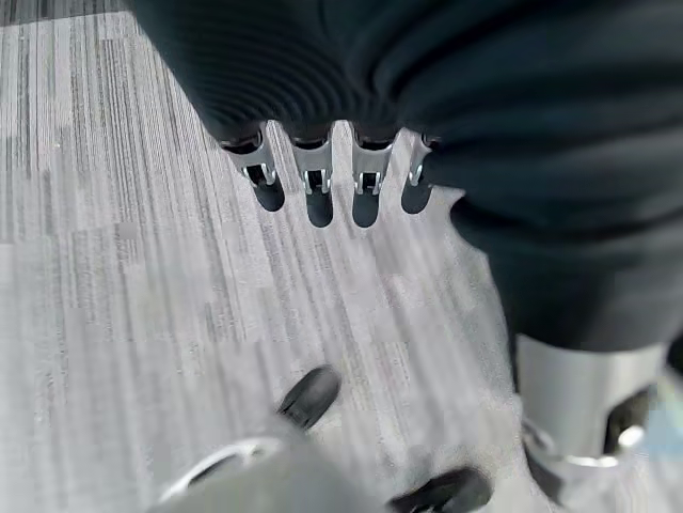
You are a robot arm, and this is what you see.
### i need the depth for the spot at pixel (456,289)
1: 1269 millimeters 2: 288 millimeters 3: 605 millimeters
3: 605 millimeters

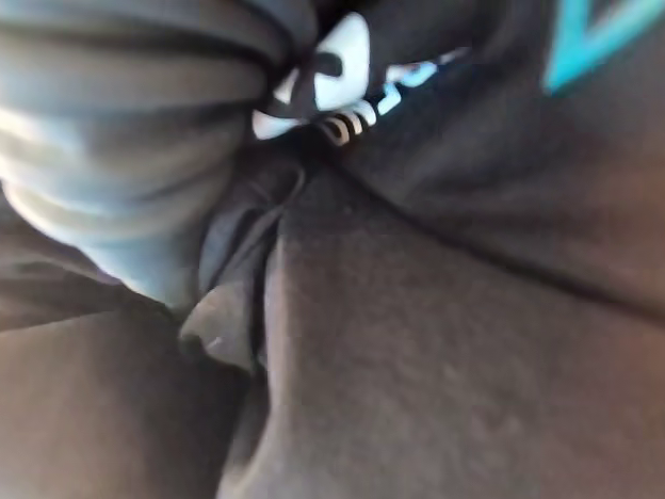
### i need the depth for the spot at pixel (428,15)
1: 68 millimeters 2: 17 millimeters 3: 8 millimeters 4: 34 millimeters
1: 68 millimeters

